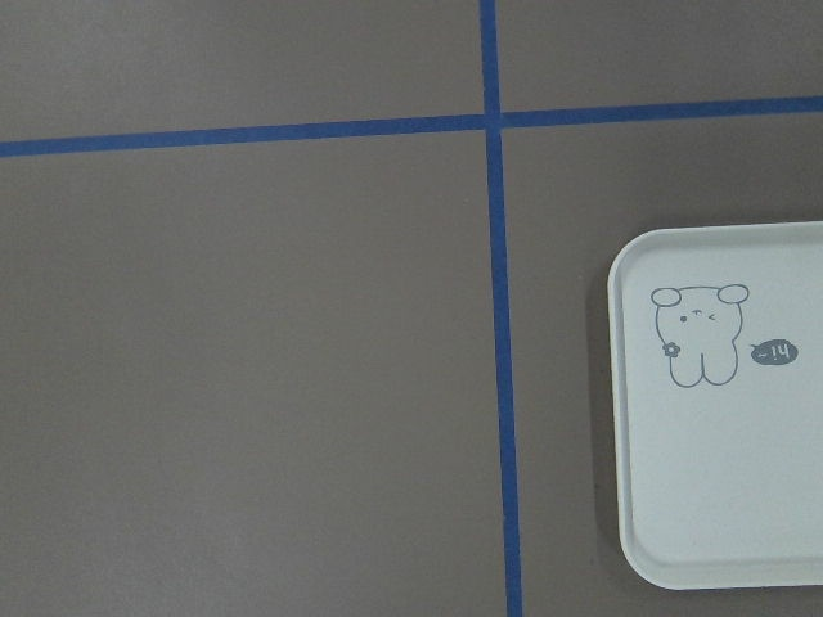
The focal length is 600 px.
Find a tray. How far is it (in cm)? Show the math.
Position in the image: (719, 503)
Edges: (714, 226), (714, 588)
Apparent size = 588 - 226 = 362 px
True size ≈ 22.1 cm
Depth = focal length * true size / apparent size = 600 * 22.1 / 362 = 36.6 cm
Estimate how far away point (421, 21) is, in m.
0.375
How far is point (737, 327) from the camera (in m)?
0.367
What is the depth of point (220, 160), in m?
0.382
